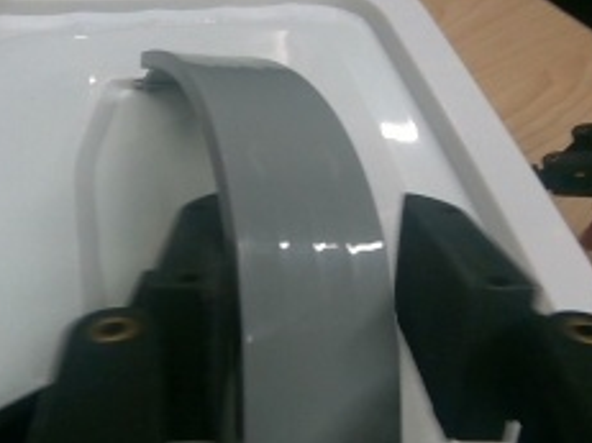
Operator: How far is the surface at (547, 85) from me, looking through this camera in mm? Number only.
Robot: 424
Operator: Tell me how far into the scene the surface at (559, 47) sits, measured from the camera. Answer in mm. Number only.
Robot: 459
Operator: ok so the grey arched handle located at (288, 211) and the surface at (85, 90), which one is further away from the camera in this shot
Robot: surface at (85, 90)
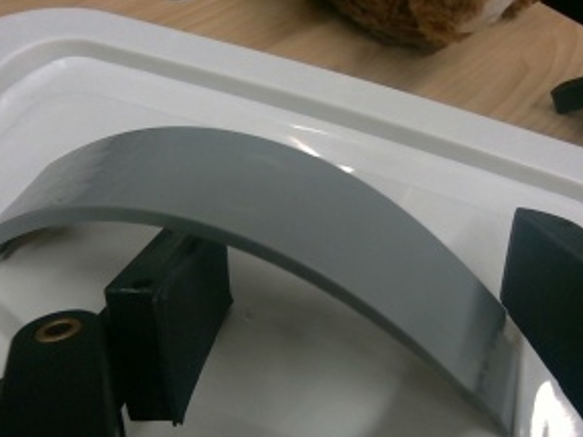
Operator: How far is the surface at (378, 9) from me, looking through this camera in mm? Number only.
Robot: 327
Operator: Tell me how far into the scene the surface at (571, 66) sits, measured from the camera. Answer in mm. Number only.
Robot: 361
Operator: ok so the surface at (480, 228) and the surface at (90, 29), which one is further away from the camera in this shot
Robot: surface at (90, 29)
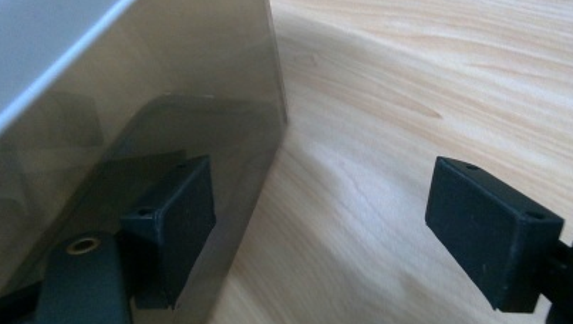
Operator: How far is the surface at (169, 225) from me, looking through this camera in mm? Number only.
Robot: 71
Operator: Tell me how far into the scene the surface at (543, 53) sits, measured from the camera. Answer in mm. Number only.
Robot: 182
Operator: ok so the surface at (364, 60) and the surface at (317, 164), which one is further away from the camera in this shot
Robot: surface at (364, 60)
